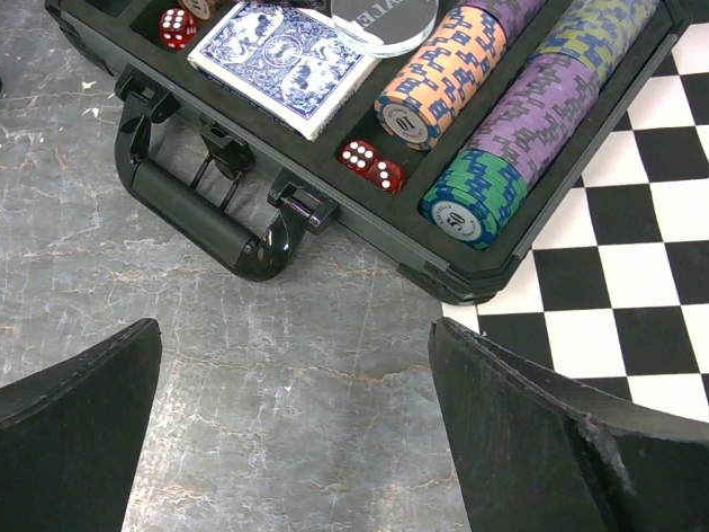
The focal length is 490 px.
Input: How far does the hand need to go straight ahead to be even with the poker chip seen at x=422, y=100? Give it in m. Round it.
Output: 0.14 meters
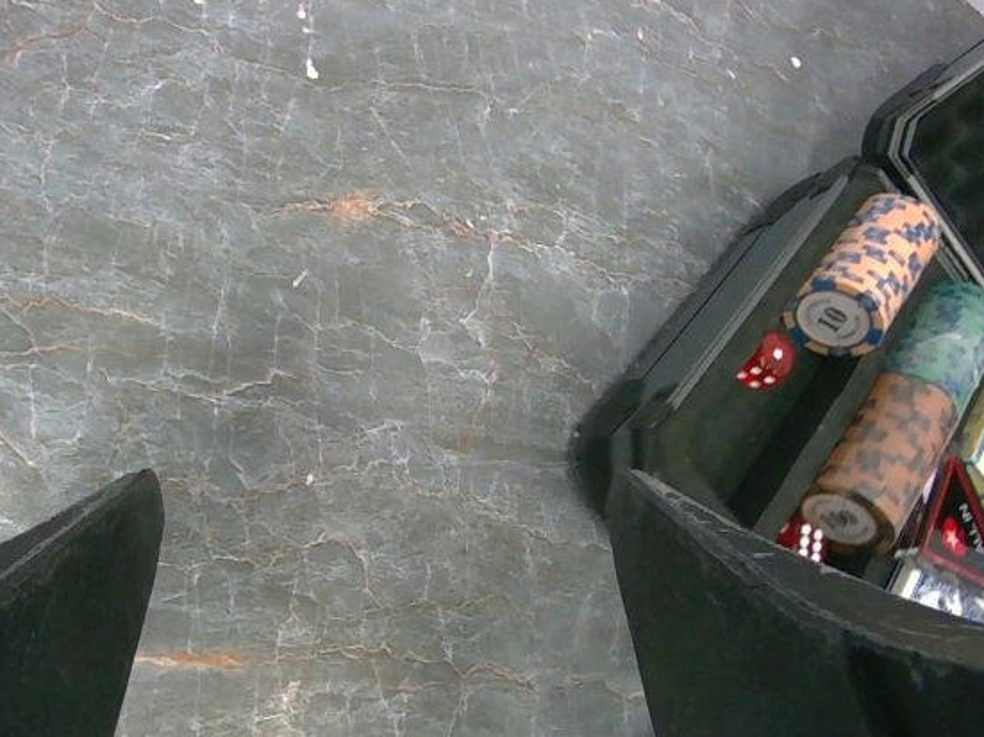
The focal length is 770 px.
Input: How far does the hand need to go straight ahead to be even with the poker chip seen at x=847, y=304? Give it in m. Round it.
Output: 0.14 meters
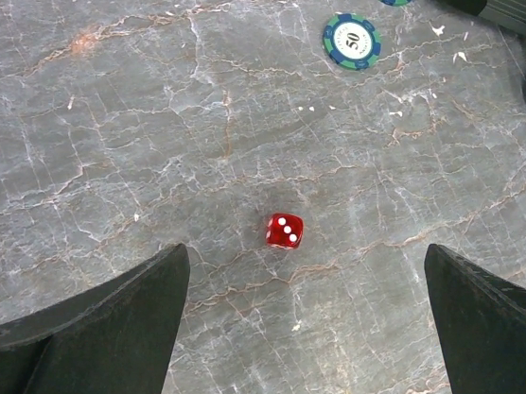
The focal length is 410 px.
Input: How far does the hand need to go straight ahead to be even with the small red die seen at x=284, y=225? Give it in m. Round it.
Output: 0.05 meters
